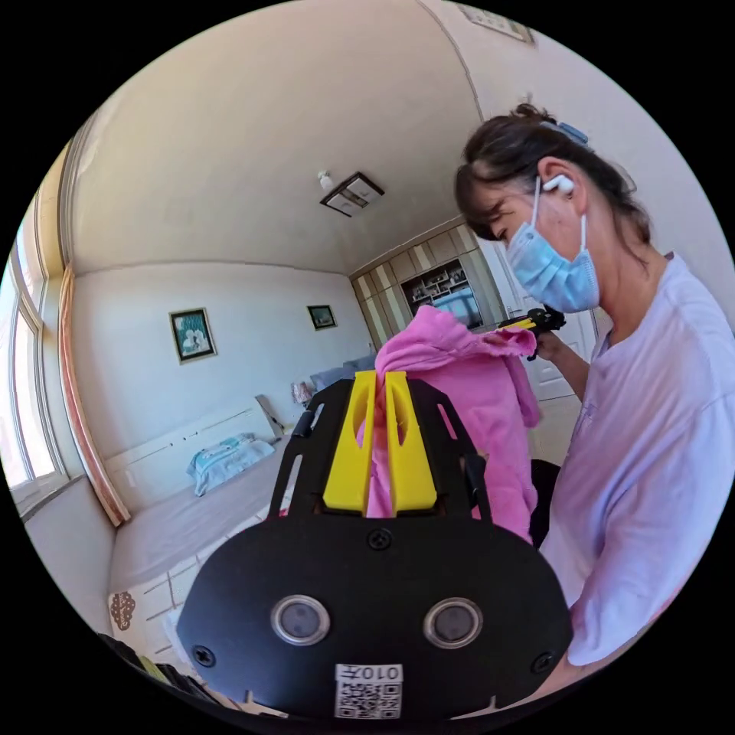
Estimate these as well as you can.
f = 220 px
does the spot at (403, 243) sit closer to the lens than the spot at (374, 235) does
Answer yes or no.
No.
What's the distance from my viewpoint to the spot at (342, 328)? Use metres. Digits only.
4.08
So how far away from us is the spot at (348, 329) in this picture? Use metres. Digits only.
4.24
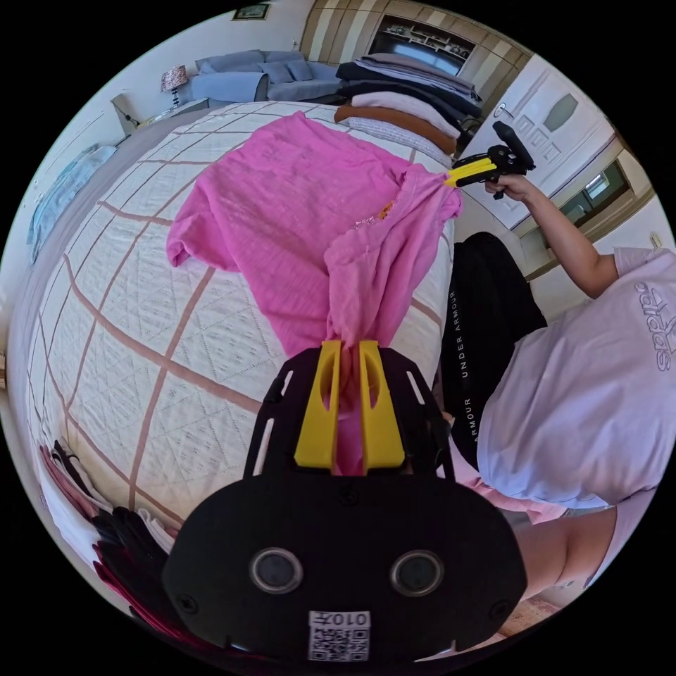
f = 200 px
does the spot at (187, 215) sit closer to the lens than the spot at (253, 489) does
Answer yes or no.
No.
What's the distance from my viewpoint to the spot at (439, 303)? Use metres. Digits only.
0.28
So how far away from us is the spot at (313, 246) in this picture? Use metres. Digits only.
0.22
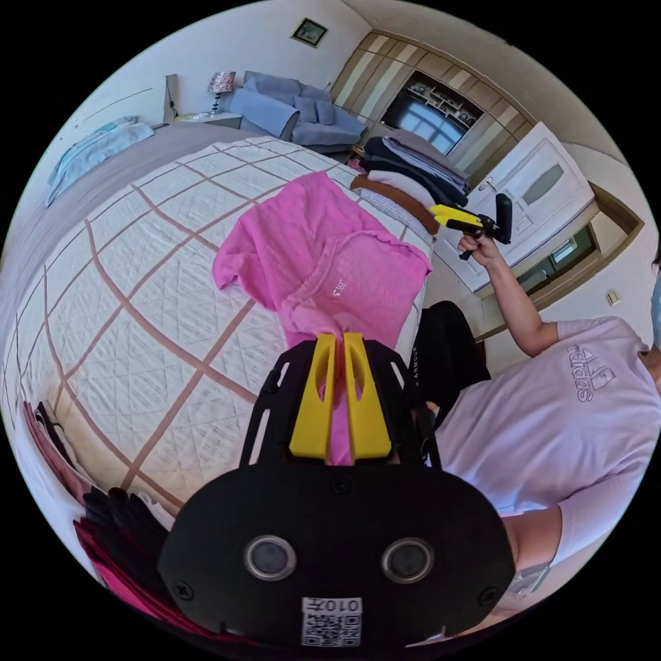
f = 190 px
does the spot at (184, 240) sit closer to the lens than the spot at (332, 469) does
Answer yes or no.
No.
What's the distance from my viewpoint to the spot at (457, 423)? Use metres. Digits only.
0.39
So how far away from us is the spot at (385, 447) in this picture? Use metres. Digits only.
0.06
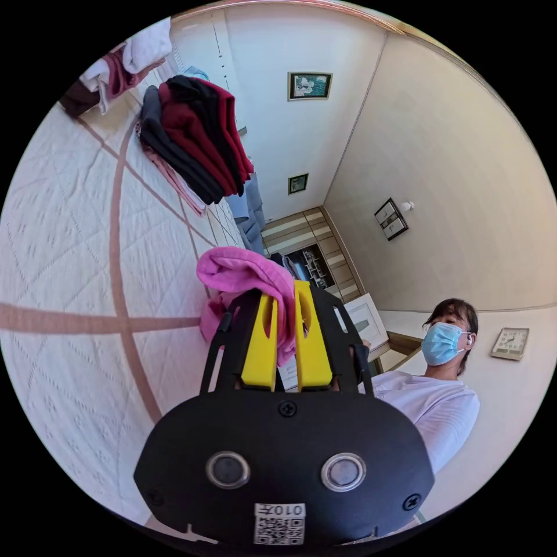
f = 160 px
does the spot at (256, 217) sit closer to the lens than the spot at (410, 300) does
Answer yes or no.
No.
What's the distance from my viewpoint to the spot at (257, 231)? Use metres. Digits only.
3.82
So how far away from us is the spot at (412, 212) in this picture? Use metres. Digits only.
1.82
